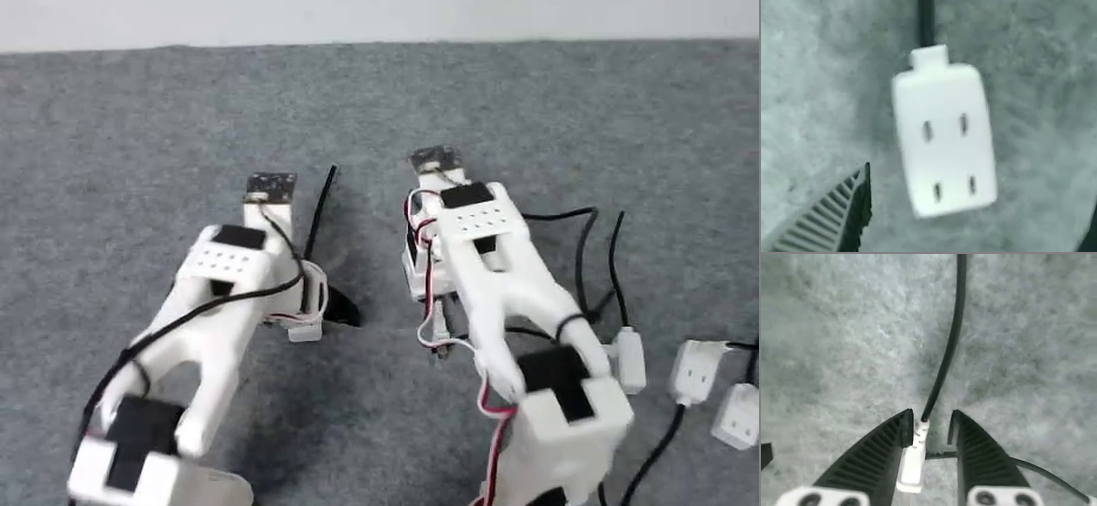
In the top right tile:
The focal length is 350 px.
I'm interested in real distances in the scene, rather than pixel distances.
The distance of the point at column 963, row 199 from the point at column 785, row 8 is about 3.4 in.
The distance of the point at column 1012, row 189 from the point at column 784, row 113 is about 3.7 in.
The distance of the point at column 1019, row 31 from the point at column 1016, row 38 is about 0.1 in.
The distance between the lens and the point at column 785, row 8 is 4.3 in.
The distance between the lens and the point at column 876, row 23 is 4.5 in.
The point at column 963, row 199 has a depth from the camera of 4.7 in.
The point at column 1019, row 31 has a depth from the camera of 4.8 in.
